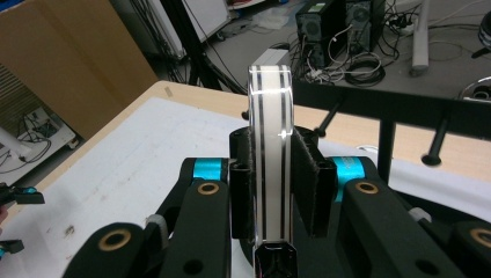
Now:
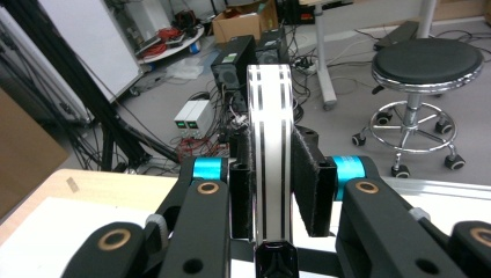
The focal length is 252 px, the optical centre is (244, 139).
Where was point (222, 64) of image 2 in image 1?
[308, 13]
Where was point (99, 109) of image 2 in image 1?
[190, 46]
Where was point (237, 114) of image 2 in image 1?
[314, 68]
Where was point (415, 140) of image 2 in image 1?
out of view
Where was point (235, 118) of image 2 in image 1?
[310, 72]
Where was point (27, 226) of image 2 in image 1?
[139, 112]
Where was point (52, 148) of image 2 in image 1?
[150, 77]
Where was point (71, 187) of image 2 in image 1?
[167, 93]
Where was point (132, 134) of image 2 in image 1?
[214, 72]
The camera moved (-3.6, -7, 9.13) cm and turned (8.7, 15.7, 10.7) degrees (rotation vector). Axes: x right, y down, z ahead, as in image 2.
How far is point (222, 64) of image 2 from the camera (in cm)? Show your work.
In image 1: (308, 13)
Lens distortion: small
With the camera's turn undone = (308, 13) rotated by (-8.7, -15.7, -10.7) degrees = (217, 57)
Shift in y = 57 − 64 = -7 px, too small to triangulate
Estimated depth ≈ 141.6 cm
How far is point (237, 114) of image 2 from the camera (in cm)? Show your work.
In image 1: (314, 68)
Lens distortion: small
With the camera's turn undone = (314, 68) rotated by (-8.7, -15.7, -10.7) degrees = (233, 105)
Shift in y = 105 − 114 = -9 px, too small to triangulate
Estimated depth ≈ 155.2 cm
